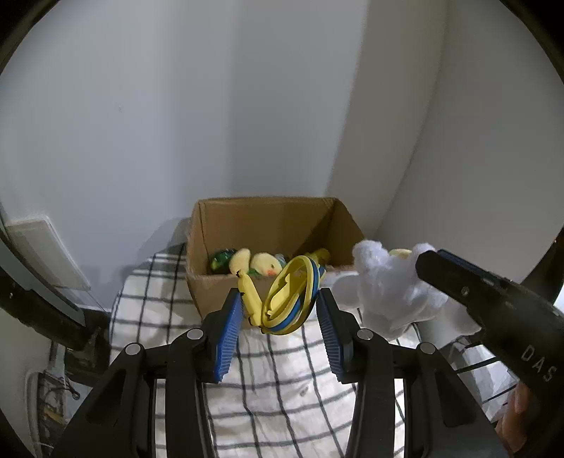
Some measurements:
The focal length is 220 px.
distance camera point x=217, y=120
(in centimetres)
28.7cm

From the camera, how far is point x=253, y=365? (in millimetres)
290mm

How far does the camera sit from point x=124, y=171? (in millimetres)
303mm

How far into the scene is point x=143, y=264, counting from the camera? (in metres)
0.380m

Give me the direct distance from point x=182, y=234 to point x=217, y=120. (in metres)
0.256m

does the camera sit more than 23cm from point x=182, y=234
yep

